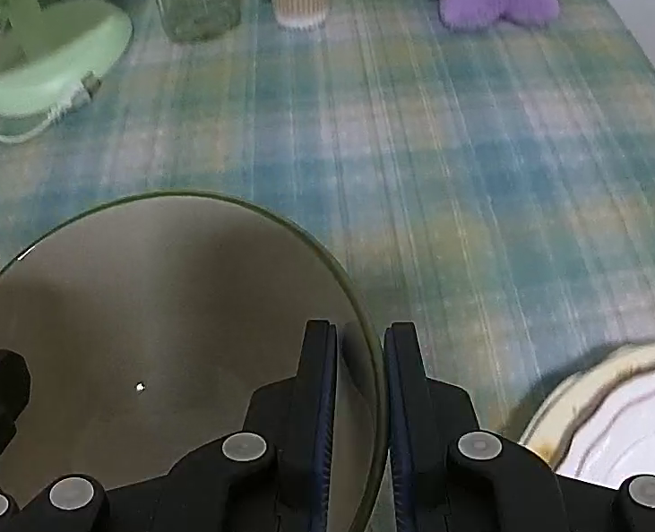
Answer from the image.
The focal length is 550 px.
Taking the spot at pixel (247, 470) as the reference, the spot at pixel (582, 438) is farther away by 15.3cm.
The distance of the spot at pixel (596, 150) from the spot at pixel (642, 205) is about 5.8cm.
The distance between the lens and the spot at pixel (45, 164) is 41.4cm.
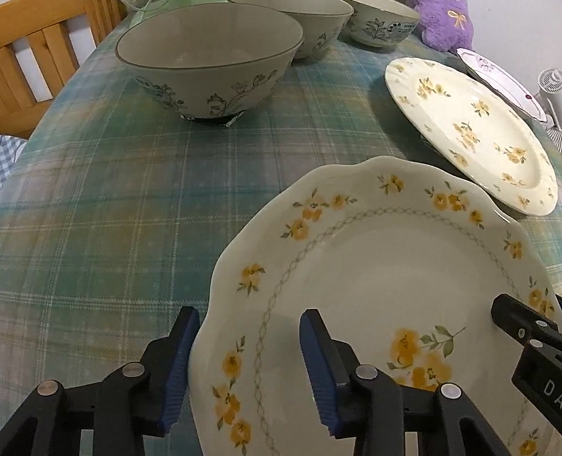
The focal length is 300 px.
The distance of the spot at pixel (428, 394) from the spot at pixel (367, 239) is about 9.1cm.
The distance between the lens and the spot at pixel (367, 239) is 15.1cm.
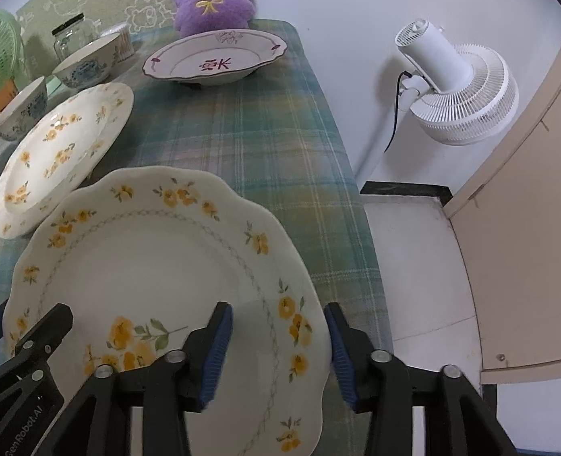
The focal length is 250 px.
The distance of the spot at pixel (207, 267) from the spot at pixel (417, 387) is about 11.6cm.
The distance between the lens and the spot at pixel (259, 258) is 12.2cm.
